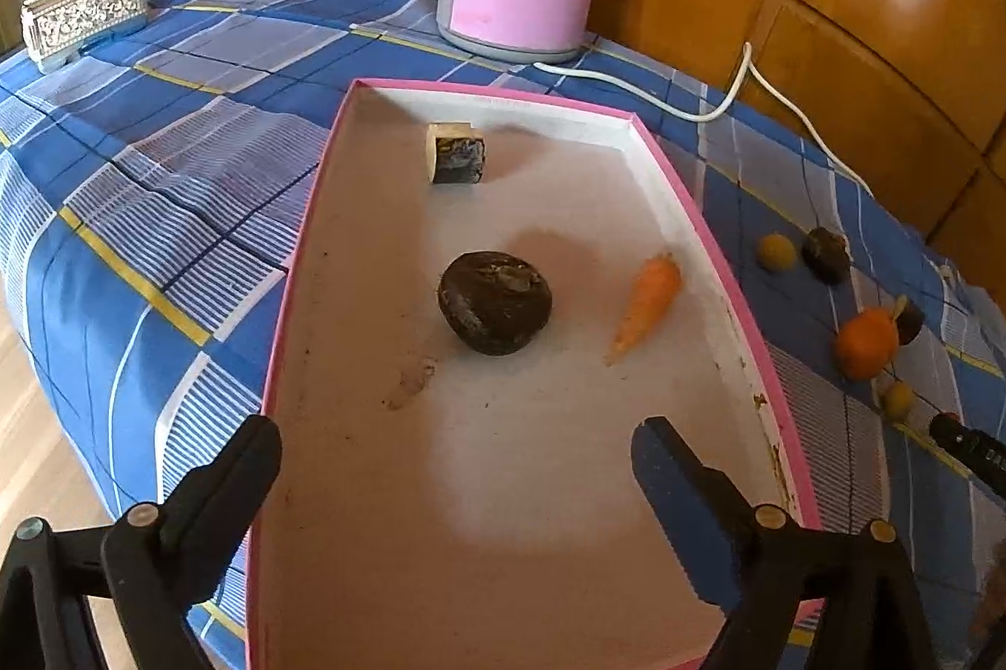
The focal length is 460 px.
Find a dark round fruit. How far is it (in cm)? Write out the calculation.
Position in the image: (493, 295)
Opposite edges: (454, 260), (531, 337)
Span in pixels = √((531 − 454)² + (337 − 260)²) = 109 px
True span ≈ 4.1 cm
Depth = focal length × true span / span in pixels = 460 × 4.1 / 109 = 17.3 cm
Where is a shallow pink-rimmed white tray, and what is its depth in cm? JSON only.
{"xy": [460, 552], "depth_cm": 12.8}
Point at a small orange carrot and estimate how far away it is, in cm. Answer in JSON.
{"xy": [658, 282], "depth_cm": 19.1}
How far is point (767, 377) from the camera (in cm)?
15.5
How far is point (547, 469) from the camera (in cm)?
14.9
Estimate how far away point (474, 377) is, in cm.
17.0
